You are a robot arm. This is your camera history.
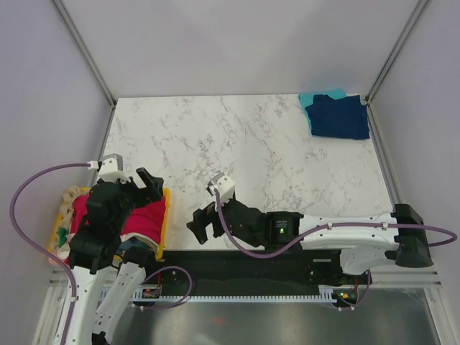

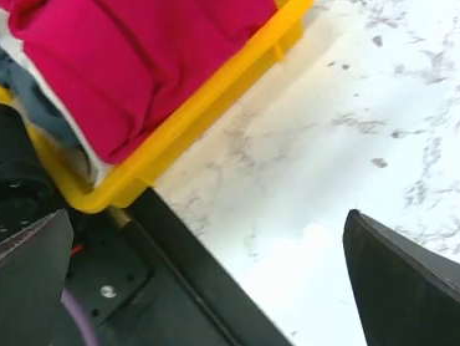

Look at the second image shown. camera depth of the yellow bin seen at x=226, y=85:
35.7 centimeters
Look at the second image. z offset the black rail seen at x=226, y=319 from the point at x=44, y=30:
5.5 centimeters
